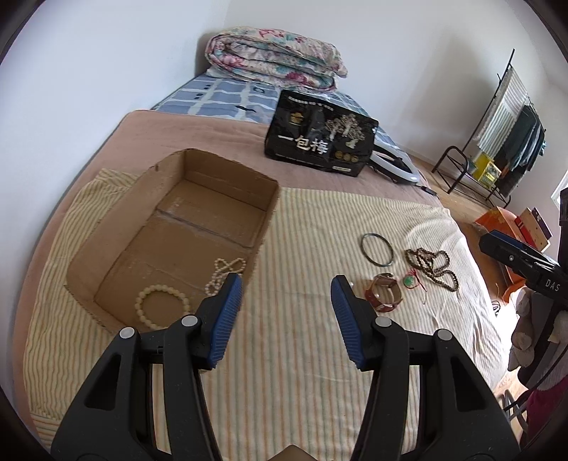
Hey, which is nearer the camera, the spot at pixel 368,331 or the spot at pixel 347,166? the spot at pixel 368,331
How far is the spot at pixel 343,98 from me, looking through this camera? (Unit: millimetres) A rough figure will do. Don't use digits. one thousand two hundred forty-seven millimetres
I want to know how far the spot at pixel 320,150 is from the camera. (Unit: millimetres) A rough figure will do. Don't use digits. four hundred forty-eight millimetres
